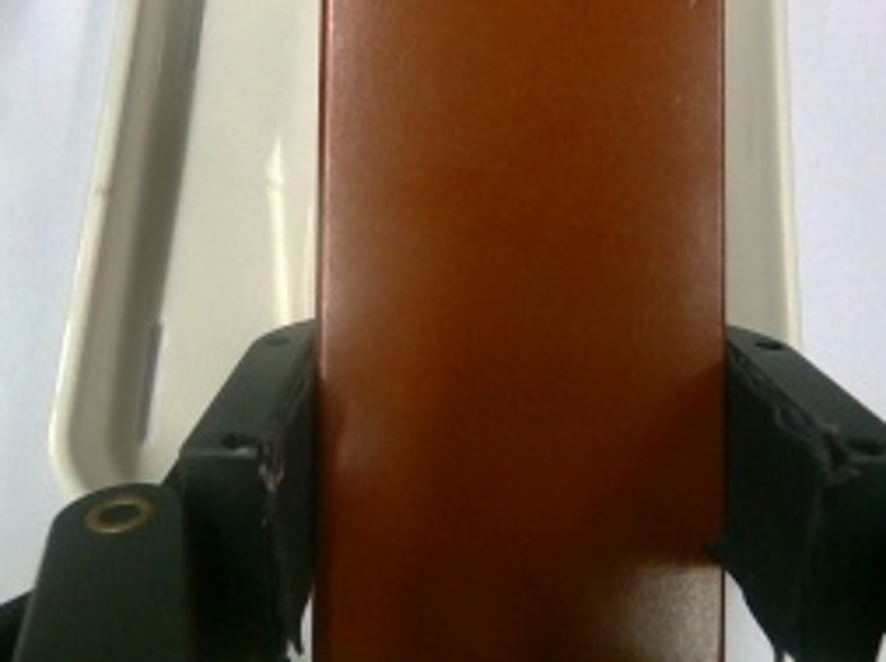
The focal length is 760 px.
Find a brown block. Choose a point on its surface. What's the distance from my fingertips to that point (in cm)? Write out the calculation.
Where the fingertips would meet: at (496, 390), depth ≈ 11.2 cm
Brown block: at (523, 446), depth ≈ 8.6 cm
Ahead = object depth − fingertip depth = 8.6 − 11.2 = -2.6 cm
Right of the fingertips ≈ 0.1 cm
Down from the fingertips ≈ 0.5 cm
Total distance = √(ahead² + right² + down²) = √((-2.6)² + 0.1² + 0.5²) = 2.6 cm
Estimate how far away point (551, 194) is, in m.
0.087
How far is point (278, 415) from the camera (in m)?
0.075
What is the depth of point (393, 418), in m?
0.086
